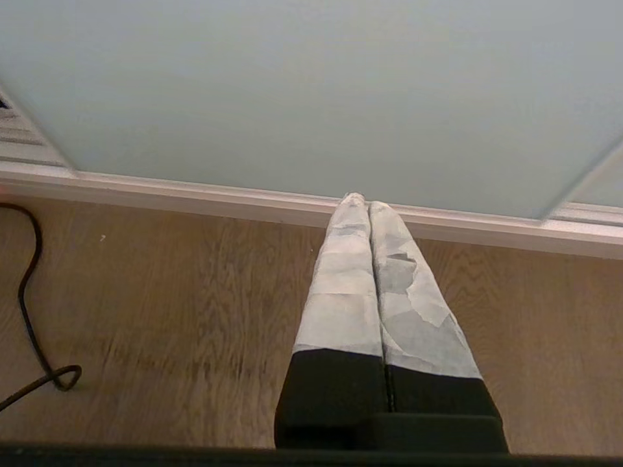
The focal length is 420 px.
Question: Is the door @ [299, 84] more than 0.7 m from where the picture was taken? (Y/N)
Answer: N

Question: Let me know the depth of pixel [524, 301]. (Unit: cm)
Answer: 76.5 cm

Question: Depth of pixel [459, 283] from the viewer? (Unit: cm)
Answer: 77.9 cm

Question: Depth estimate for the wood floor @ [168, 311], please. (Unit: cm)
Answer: 75.2 cm

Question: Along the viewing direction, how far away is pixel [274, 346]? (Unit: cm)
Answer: 72.9 cm

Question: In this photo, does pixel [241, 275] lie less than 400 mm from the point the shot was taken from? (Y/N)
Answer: N

